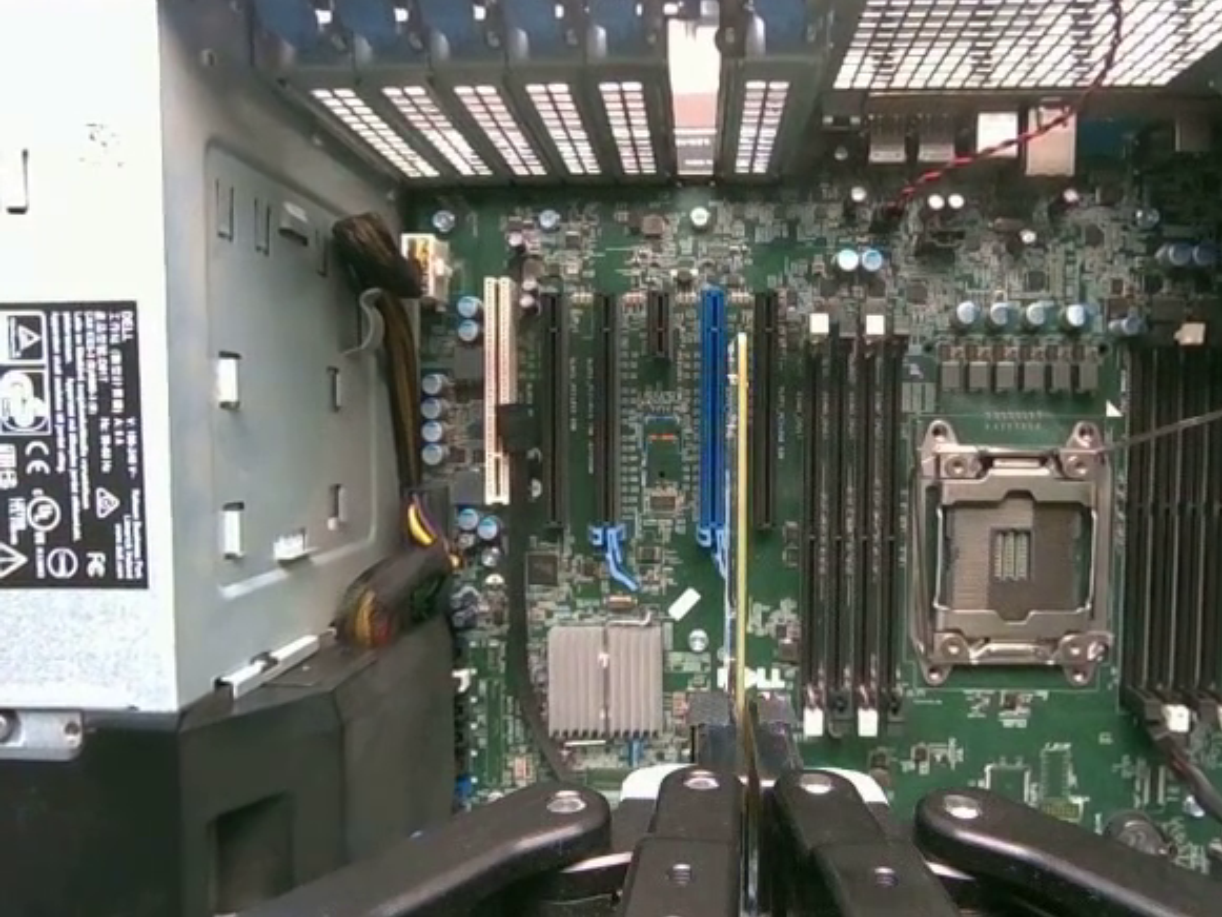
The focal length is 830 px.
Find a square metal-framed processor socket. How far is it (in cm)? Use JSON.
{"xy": [1012, 522], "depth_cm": 31.7}
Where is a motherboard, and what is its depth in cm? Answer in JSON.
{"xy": [886, 465], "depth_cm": 31.8}
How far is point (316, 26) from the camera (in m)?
0.208
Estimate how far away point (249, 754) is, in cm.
19.6
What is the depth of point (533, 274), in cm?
32.2
